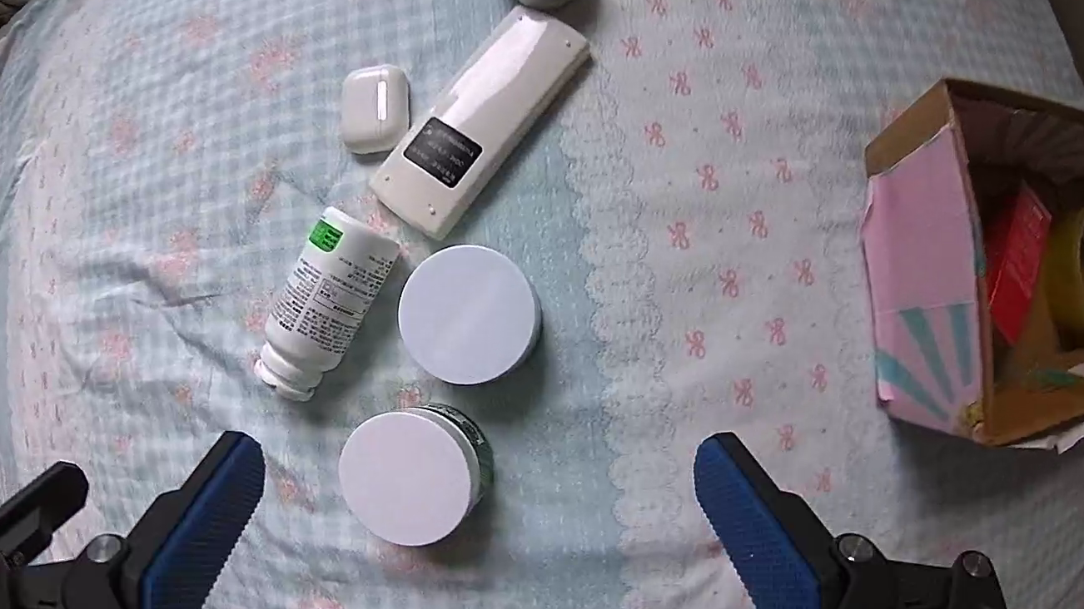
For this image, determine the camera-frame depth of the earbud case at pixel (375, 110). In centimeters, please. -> 29.7 cm
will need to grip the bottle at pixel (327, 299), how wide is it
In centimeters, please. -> 4.8 cm
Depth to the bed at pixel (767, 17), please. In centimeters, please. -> 25.9 cm
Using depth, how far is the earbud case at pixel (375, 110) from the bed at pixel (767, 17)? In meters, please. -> 0.264 m
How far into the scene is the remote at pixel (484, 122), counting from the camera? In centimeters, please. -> 27.8 cm
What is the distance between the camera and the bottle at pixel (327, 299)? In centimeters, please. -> 26.7 cm
